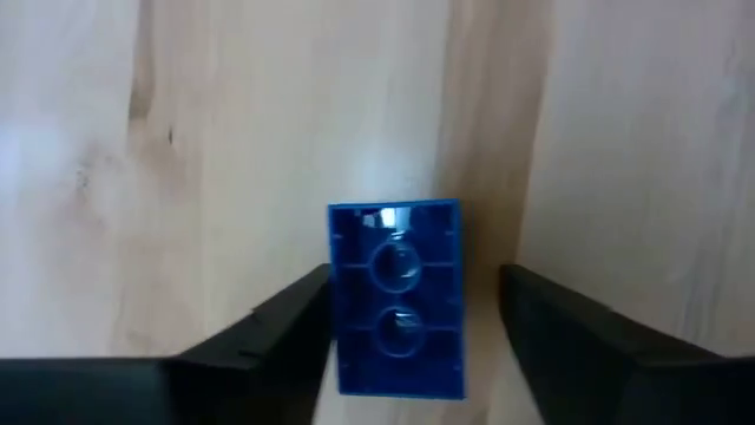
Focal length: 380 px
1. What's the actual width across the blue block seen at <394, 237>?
0.031m
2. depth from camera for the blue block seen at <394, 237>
0.092m
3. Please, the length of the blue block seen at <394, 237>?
0.046m
